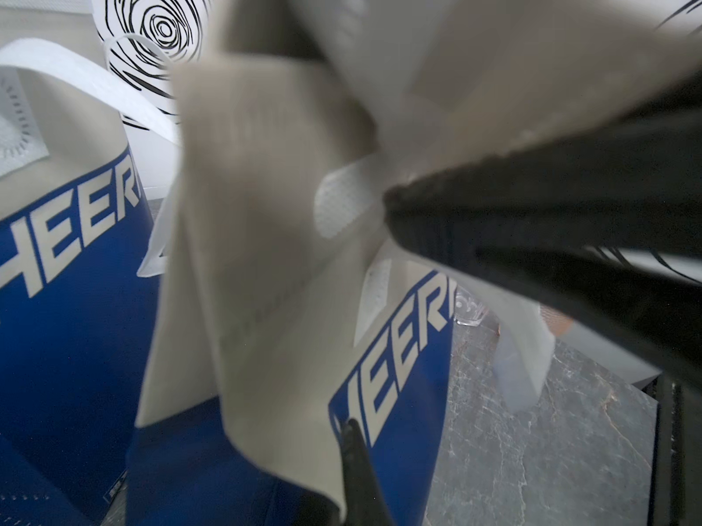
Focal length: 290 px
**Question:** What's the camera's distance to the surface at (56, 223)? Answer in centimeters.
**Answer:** ~12.5 centimeters.

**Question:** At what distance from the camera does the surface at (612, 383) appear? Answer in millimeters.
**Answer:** ~377 millimeters.

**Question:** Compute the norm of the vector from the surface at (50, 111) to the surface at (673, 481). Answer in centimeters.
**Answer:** ~52.4 centimeters.

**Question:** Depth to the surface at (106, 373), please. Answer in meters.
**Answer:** ~0.161 meters.

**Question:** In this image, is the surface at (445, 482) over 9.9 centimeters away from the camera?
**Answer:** Yes.

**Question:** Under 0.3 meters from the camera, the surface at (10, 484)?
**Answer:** Yes.

